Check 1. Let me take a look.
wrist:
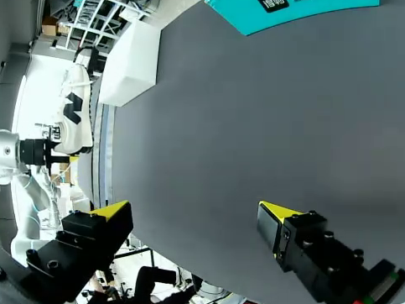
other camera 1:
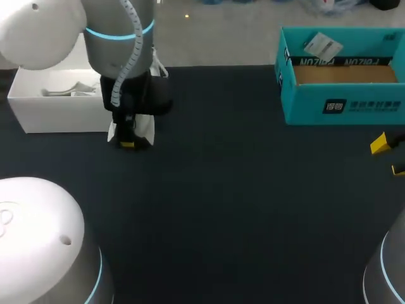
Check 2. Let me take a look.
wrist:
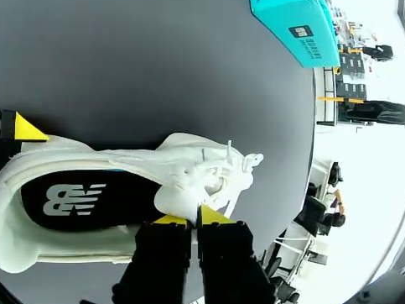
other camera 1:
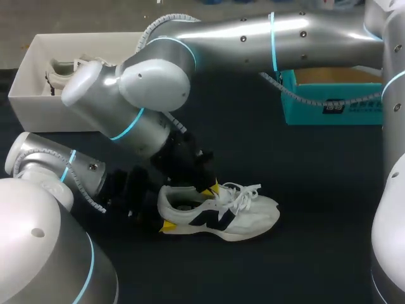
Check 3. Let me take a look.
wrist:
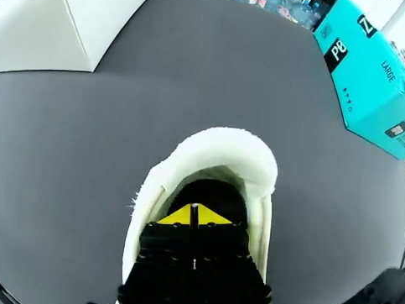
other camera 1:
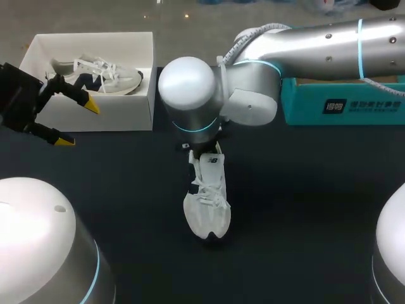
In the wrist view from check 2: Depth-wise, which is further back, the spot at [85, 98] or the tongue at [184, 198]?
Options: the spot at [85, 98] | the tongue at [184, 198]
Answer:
the spot at [85, 98]
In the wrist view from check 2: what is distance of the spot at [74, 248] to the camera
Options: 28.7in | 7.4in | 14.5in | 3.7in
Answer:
3.7in
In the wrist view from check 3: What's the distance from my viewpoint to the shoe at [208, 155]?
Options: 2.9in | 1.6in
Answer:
2.9in
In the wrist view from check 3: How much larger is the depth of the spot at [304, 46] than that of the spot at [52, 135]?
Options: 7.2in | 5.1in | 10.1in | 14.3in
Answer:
5.1in
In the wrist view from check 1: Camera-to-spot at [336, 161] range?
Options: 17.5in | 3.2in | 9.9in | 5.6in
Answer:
9.9in
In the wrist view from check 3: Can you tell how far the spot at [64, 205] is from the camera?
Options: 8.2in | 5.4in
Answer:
5.4in
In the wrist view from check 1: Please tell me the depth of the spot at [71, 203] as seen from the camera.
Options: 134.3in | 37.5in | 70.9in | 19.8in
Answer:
134.3in
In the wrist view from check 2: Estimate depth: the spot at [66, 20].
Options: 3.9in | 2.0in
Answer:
3.9in
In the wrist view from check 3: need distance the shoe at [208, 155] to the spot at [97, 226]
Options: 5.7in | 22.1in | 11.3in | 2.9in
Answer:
5.7in
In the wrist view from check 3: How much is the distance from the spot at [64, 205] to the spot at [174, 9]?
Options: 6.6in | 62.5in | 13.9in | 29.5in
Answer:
13.9in
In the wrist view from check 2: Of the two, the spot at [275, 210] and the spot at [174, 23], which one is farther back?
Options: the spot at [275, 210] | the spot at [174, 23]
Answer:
the spot at [275, 210]
